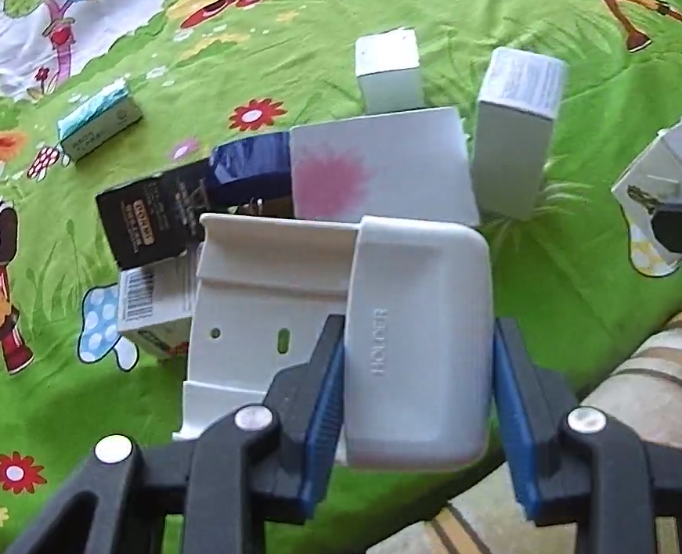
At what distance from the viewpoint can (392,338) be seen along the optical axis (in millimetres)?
112

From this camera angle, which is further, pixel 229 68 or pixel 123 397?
pixel 229 68

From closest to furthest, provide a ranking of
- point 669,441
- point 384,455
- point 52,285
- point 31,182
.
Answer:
point 384,455 → point 669,441 → point 52,285 → point 31,182

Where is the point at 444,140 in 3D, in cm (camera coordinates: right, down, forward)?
(5.1, -6.8, 23.0)

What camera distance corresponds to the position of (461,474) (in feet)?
0.686

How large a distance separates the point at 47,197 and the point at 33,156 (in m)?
0.066

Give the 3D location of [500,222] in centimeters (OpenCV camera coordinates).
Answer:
(8.8, -2.9, 25.6)

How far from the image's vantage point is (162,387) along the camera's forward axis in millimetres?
246

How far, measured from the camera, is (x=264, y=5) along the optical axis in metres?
0.396

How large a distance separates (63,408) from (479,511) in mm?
232

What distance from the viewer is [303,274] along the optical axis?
14.1 cm

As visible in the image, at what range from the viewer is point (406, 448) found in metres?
0.106

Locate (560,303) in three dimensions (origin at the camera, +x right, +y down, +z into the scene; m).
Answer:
(0.111, 0.016, 0.230)

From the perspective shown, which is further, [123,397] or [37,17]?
[37,17]

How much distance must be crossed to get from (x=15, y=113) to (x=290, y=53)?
0.302 m

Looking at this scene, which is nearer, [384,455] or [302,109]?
[384,455]

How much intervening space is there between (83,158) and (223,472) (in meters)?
0.352

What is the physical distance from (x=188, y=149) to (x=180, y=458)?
0.278 metres

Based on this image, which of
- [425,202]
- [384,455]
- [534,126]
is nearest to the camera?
[384,455]

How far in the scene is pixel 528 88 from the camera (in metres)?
0.187

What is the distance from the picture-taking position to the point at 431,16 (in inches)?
13.68

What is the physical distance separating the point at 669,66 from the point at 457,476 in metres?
0.336

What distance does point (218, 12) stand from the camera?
40.6 cm
